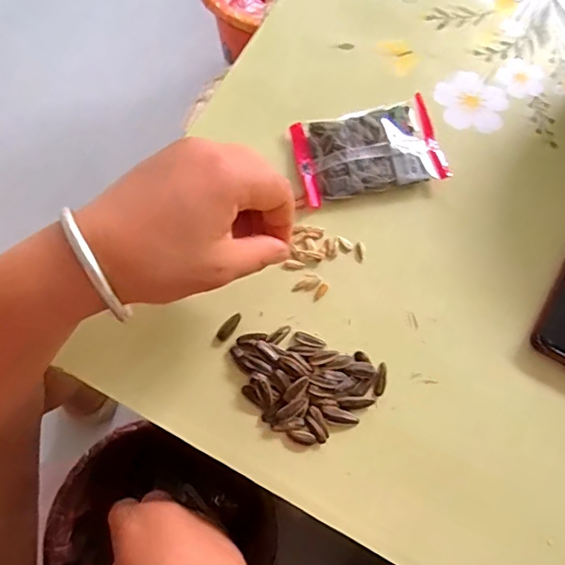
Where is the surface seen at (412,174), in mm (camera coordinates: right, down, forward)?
(94, -78, 372)

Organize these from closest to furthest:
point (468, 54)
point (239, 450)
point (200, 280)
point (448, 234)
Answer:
point (200, 280), point (239, 450), point (448, 234), point (468, 54)

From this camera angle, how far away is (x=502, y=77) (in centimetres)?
41.3

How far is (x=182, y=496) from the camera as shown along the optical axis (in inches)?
25.18

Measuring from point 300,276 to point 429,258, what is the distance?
0.093 m

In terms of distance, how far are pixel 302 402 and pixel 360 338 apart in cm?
5.8

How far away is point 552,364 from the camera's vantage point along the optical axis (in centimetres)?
34.4

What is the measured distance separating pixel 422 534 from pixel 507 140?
29.0 cm

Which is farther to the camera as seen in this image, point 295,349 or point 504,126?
point 504,126

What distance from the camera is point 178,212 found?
238 mm

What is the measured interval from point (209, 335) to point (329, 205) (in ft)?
0.413

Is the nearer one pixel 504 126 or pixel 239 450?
pixel 239 450

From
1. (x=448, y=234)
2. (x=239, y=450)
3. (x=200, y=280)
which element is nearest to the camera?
(x=200, y=280)

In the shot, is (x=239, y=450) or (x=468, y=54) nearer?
(x=239, y=450)

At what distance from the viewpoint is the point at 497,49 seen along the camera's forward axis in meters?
0.420

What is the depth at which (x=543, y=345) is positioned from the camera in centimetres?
34.2

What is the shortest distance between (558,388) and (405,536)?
139mm

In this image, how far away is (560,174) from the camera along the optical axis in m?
0.386

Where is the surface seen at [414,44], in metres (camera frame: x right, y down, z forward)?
(0.108, -0.195, 0.424)

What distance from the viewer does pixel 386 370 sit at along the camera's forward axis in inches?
13.35

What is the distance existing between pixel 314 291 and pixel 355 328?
0.037m

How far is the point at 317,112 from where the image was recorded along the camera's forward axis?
0.397m

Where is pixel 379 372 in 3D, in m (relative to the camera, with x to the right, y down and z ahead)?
(0.063, 0.059, 0.337)
